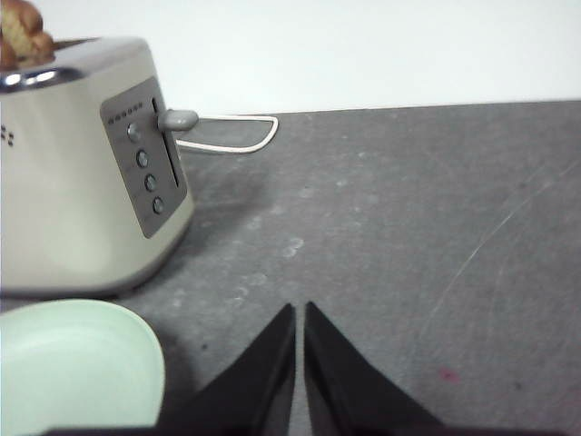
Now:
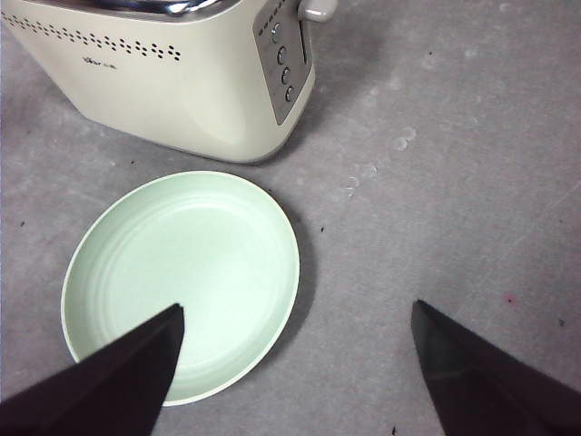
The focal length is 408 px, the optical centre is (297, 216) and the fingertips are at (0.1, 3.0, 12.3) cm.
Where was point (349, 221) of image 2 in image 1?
[239, 331]
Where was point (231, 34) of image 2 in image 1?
[74, 113]
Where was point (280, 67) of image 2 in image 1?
[140, 170]
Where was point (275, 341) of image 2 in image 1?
out of view
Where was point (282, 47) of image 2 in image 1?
[142, 151]
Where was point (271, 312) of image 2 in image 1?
out of view
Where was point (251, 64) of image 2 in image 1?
[102, 152]
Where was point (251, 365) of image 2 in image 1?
out of view
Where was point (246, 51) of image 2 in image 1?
[94, 136]
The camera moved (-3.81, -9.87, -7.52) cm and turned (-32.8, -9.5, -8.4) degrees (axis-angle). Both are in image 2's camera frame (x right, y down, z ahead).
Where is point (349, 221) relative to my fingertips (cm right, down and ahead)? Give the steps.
Match in image 1: (239, 331)
Lens distortion: small
With the camera's turn undone = (239, 331) rotated by (32.8, 9.5, 8.4) degrees = (310, 86)
Parallax in y = 86 - 221 = -135 px
Pixels from centre = 86 - 216 = -130 px
Depth = (focal length · move down - pixels from centre · move ahead) / parallax = (408 · (-9.87) - (-130) · (-7.52)) / (-135) = (-4026.96 - 977.6) / (-135) = -5004.56 / (-135) = 37.1 cm
Right of the camera = (x - centre x) · depth / focal length = (349 - 297) · 37.1 / 408 = 4.7 cm
Down from the camera = (y - centre y) · depth / focal length = (221 - 216) · 37.1 / 408 = 0.5 cm
Offset = (right, down, depth) - fingertips = (4.7, 0.5, 37.1) - (0.1, 3.0, 12.3) = (4.6, -2.5, 24.8) cm
Would closing now pinch that exact spot? no
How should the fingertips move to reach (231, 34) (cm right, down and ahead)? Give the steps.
Match in image 1: (74, 113)
Lens distortion: small
With the camera's turn undone = (74, 113) rotated by (32.8, 9.5, 8.4) degrees = (127, -237)
Parallax in y = -237 - 34 = -271 px
Pixels from centre = -237 - 216 = -453 px
Depth = (focal length · move down - pixels from centre · move ahead) / parallax = (408 · (-9.87) - (-453) · (-7.52)) / (-271) = (-4026.96 - 3406.56) / (-271) = -7433.52 / (-271) = 27.4 cm
Right of the camera = (x - centre x) · depth / focal length = (231 - 297) · 27.4 / 408 = -4.4 cm
Down from the camera = (y - centre y) · depth / focal length = (34 - 216) · 27.4 / 408 = -12.2 cm
Offset = (right, down, depth) - fingertips = (-4.4, -12.2, 27.4) - (0.1, 3.0, 12.3) = (-4.5, -15.2, 15.1) cm
Would closing now pinch that exact spot? no
